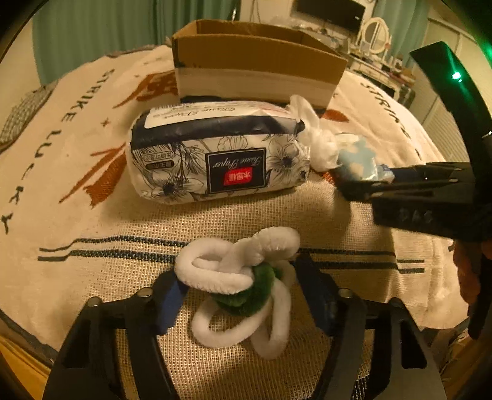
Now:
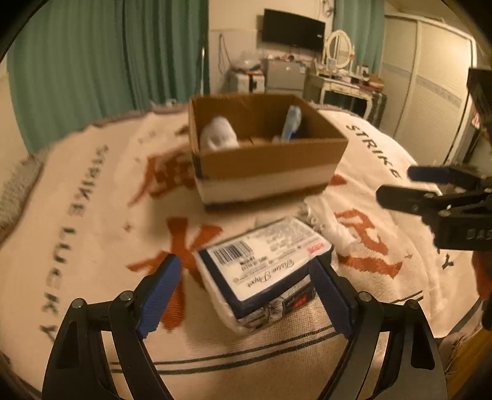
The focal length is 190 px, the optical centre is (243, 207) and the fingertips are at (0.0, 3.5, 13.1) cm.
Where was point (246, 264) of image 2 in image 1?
[178, 108]
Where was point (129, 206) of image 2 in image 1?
[114, 108]
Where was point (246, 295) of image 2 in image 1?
[155, 124]
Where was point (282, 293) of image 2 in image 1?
[205, 137]
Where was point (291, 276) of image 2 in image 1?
[225, 120]
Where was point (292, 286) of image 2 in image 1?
[225, 136]
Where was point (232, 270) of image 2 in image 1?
[159, 111]
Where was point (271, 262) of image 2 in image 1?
[208, 107]
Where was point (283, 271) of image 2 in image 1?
[217, 112]
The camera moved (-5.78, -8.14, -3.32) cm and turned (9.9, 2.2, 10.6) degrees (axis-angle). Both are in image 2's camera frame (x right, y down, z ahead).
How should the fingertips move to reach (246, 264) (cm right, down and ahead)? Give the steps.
Same point in image 1: (178, 108)
Lens distortion: too large to triangulate
Depth by eye: about 14.6 cm
Right of the camera: about 0.2 cm
Down from the camera: about 4.6 cm
Offset = (right, down, depth) - fingertips = (0.2, 4.6, 14.6) - (0.0, 3.5, 13.1) = (0.2, 1.1, 1.5) cm
Between the fingers? maybe
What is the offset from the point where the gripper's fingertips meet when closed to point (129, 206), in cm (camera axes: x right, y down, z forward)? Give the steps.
Same point in image 1: (114, 108)
Lens distortion: too large to triangulate
Depth by eye: about 28.1 cm
Right of the camera: about -19.4 cm
Down from the camera: about 0.0 cm
Offset = (right, down, depth) - fingertips = (-19.4, 0.0, 28.1) - (0.0, 3.5, 13.1) = (-19.4, -3.5, 15.0) cm
Between the fingers? no
